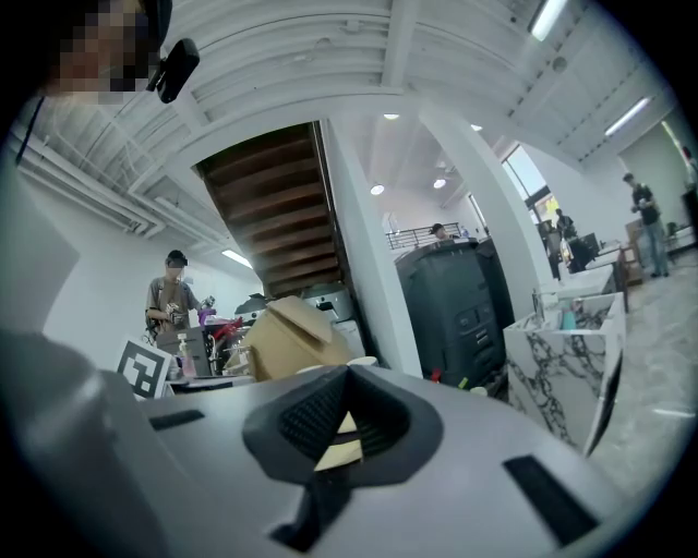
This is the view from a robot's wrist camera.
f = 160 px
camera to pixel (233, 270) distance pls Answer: 3.22 metres
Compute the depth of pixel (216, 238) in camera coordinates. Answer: 2.21 metres
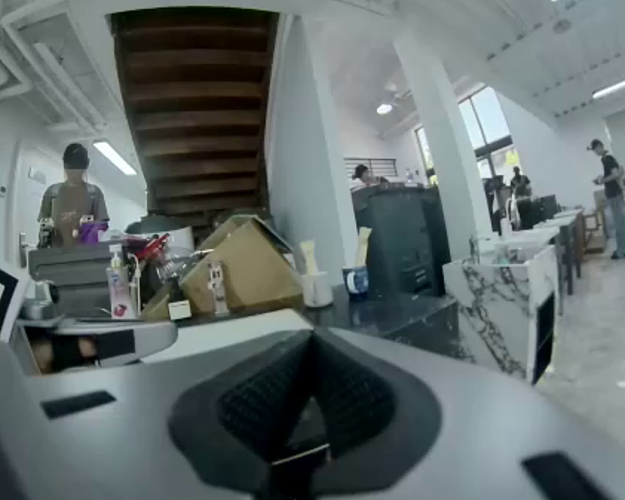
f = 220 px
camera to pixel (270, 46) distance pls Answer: 1.33 metres
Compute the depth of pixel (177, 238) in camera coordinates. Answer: 1.49 metres
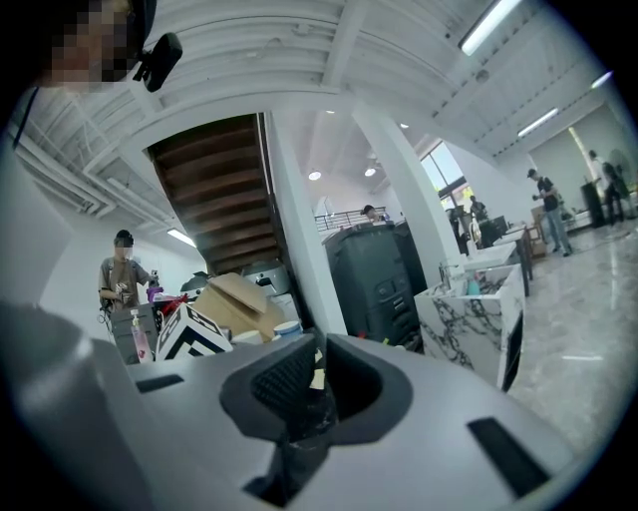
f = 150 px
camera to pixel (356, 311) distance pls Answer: 1.00 metres
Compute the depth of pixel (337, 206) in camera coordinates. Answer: 5.37 metres
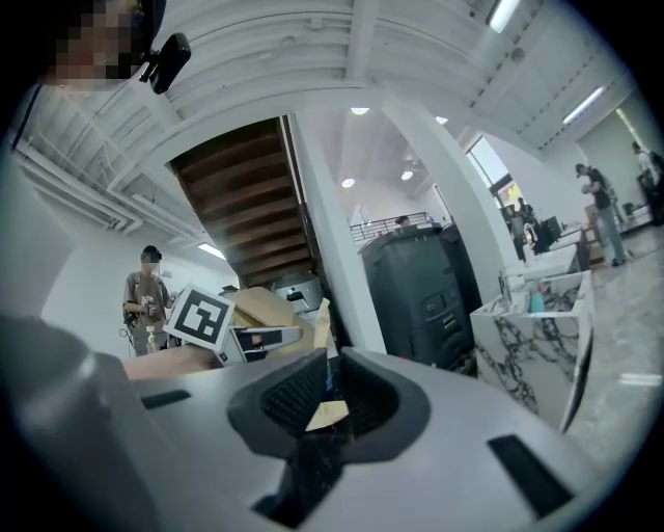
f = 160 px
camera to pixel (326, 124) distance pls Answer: 3.47 metres
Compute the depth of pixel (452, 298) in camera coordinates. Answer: 0.84 metres
